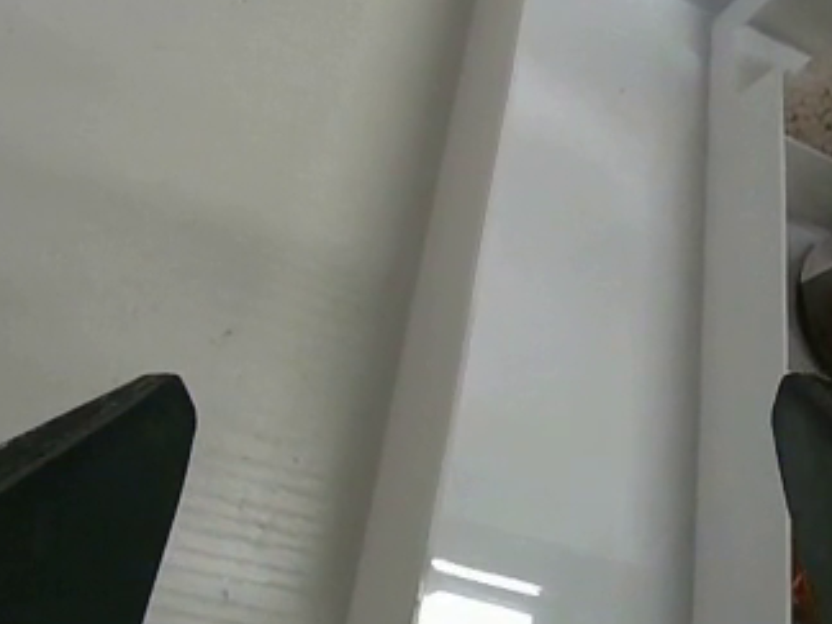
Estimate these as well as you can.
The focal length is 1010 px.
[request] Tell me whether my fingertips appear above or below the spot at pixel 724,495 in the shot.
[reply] In the shot, the fingertips are above the spot at pixel 724,495.
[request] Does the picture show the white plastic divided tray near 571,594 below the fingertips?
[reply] Yes.
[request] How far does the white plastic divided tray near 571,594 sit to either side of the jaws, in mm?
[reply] Maybe 20 millimetres to the right.
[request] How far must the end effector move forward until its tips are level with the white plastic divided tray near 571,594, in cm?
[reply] That'd be 1.9 centimetres.
